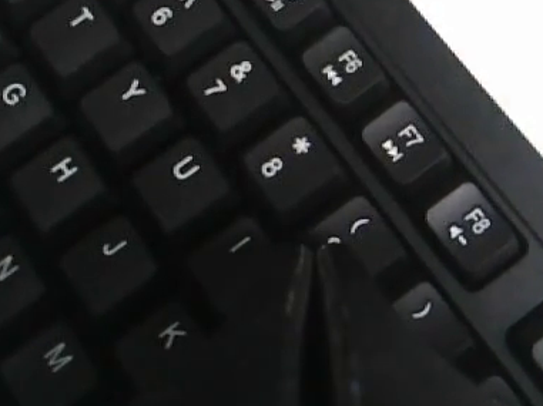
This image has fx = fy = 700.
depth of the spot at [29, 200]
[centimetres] about 13.5 centimetres
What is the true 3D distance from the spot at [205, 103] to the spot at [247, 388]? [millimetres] about 71 millimetres
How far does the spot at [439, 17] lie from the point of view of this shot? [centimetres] about 15.2 centimetres
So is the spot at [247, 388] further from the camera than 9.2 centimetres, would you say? no
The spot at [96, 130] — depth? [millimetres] about 135 millimetres
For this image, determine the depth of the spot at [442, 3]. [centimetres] about 15.2 centimetres
